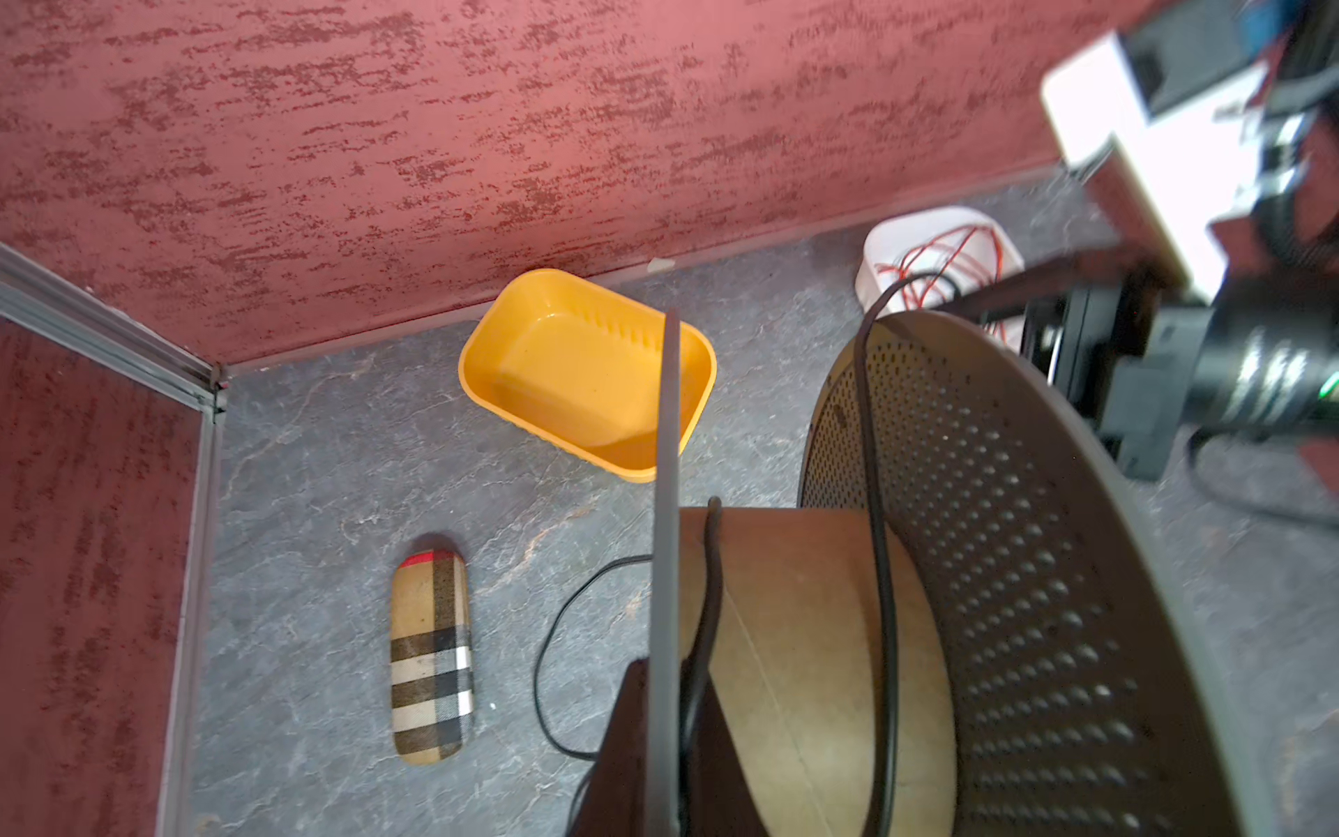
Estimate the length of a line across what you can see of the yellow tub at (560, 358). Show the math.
Real size ~ 16.4 cm
Opposite edges: (546, 439), (616, 293)
Size in pixels = sqrt((616 - 546)**2 + (439 - 293)**2) = 162 px
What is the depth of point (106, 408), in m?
0.466
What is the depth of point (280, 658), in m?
0.431
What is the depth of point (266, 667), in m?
0.428
